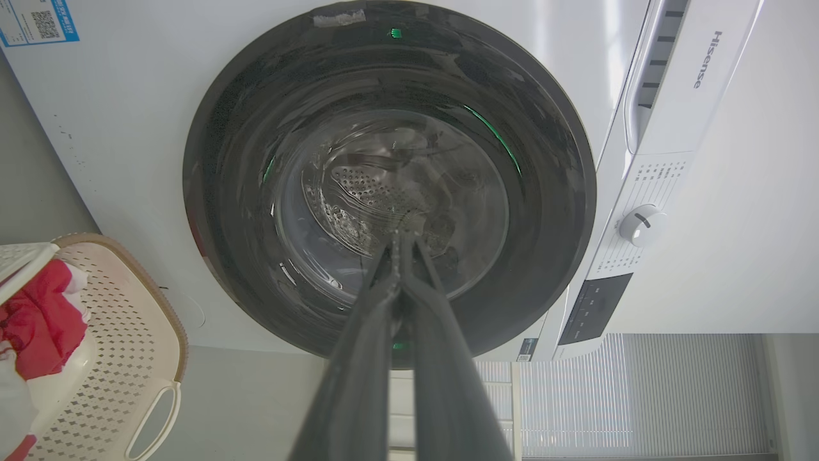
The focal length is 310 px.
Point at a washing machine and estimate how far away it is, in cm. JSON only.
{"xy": [274, 130], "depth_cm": 34.7}
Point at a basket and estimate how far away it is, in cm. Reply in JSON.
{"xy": [95, 399], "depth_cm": 44.2}
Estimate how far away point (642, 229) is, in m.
0.443
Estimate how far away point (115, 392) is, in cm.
45.6
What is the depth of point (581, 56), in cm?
30.6
